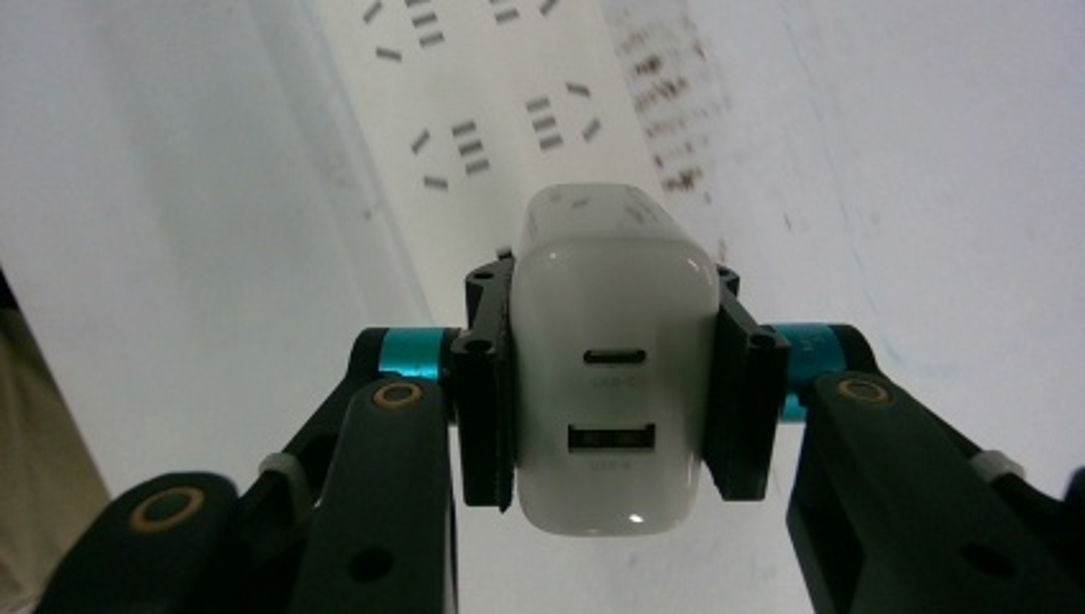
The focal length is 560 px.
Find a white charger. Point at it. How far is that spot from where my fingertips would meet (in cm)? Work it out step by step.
Where the fingertips would meet: at (585, 338), depth ≈ 11.2 cm
White charger: at (615, 280), depth ≈ 8.7 cm
Forward = object depth - fingertip depth = 8.7 - 11.2 = -2.5 cm
Right of the fingertips ≈ 0.3 cm
Down from the fingertips ≈ -1.1 cm
Total distance = √(forward² + right² + down²) = √((-2.5)² + 0.3² + (-1.1)²) = 2.7 cm
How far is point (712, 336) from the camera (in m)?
0.09
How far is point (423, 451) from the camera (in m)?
0.06
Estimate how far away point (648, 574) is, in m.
0.23
